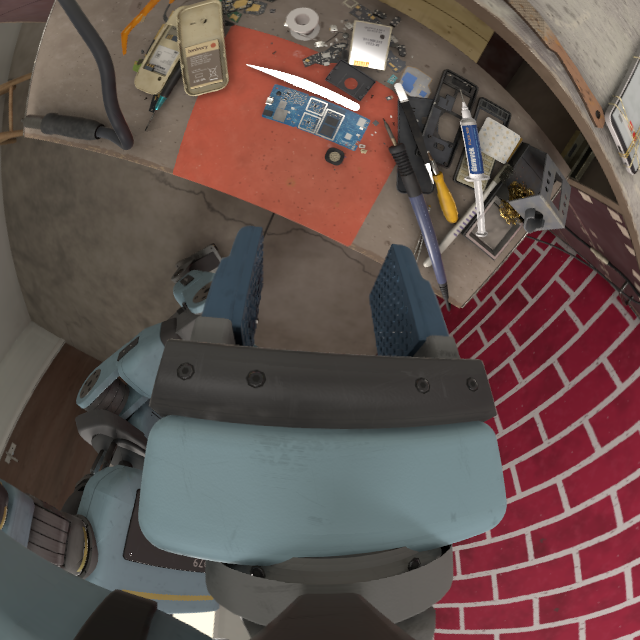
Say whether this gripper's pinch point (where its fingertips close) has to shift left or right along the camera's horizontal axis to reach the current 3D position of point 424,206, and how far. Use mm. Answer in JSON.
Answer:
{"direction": "right", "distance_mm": 109}

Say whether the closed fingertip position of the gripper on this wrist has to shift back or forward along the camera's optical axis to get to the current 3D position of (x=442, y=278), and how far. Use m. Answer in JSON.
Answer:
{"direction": "forward", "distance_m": 0.186}

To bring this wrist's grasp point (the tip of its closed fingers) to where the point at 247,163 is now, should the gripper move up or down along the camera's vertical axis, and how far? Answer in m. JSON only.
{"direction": "up", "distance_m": 0.139}

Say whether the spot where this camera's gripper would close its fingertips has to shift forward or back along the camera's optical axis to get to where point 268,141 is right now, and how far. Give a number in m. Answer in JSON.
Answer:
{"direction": "forward", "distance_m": 0.105}

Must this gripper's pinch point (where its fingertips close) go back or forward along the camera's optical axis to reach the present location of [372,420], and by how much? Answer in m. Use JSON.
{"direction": "back", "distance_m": 0.068}

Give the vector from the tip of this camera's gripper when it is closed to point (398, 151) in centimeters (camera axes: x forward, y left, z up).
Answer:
(9.1, -7.4, 13.5)

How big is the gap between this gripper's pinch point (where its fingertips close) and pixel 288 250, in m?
0.95

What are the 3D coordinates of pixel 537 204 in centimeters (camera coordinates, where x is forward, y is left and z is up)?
(19.6, -21.9, 11.6)

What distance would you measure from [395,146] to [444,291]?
0.632ft

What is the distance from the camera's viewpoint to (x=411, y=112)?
0.20 metres

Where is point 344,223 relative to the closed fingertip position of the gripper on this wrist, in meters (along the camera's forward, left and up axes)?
(0.166, -0.027, 0.083)

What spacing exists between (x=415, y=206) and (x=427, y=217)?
0.02 metres

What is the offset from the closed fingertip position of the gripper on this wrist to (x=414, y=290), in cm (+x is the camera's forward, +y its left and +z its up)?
(-2.9, -3.5, -1.5)

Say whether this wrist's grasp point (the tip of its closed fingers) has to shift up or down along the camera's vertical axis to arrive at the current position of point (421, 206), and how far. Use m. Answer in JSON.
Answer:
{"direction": "up", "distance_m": 0.092}

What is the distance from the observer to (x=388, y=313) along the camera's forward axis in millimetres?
115

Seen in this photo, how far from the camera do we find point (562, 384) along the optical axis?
47.6cm

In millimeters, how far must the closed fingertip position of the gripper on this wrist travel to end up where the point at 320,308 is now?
1099

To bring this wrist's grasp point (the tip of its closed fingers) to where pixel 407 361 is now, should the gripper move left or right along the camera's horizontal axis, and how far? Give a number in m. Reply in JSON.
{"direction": "right", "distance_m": 0.023}

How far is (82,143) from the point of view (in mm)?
204
